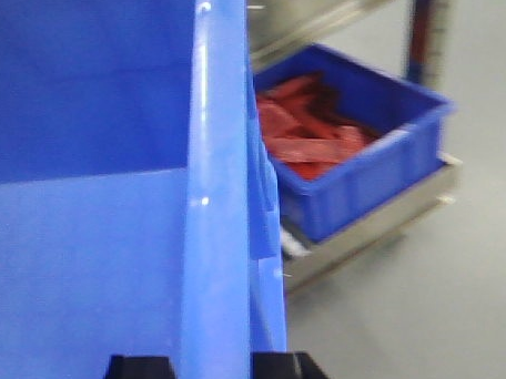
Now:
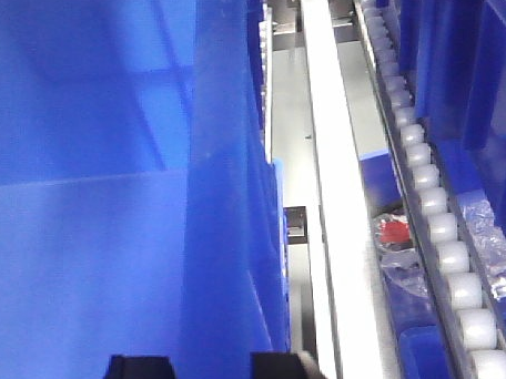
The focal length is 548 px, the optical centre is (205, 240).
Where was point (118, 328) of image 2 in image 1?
[116, 329]
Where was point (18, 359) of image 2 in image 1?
[16, 360]
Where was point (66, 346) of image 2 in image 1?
[63, 347]
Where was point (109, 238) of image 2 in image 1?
[106, 239]
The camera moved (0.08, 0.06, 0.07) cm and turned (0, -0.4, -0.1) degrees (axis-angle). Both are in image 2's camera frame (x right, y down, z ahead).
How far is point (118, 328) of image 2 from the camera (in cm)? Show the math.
Match in image 1: (116, 329)
Lens distortion: small
Without the rotation = (116, 329) rotated by (0, 0.4, 0.1) degrees = (120, 329)
Disparity in x = 120 − 118 = 2 px, too small to triangulate
Depth ≈ 29.6 cm
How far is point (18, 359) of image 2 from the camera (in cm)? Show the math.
Match in image 1: (16, 360)
Lens distortion: small
Without the rotation = (16, 360) rotated by (0, 0.4, 0.1) degrees = (20, 359)
Disparity in x = 20 − 18 = 2 px, too small to triangulate
Depth ≈ 29.7 cm
